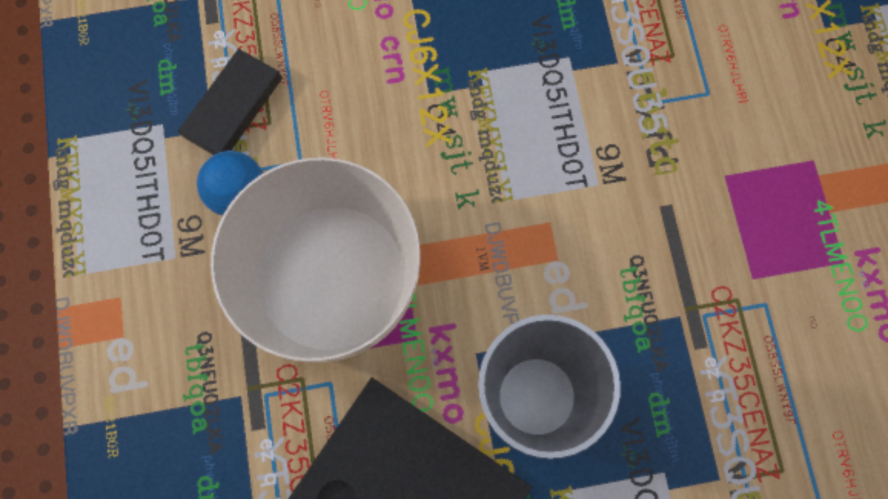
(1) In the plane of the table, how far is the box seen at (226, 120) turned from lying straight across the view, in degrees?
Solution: approximately 59 degrees
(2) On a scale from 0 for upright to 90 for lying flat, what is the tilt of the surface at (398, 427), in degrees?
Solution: approximately 90 degrees
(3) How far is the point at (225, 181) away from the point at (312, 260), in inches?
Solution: approximately 3.0 inches
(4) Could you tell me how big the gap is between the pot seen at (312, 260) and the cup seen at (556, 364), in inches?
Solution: approximately 2.3 inches
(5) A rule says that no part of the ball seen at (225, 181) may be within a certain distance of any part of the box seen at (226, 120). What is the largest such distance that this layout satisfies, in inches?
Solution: approximately 0.2 inches
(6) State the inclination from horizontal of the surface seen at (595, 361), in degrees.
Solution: approximately 83 degrees
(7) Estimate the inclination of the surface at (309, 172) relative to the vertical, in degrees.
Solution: approximately 6 degrees
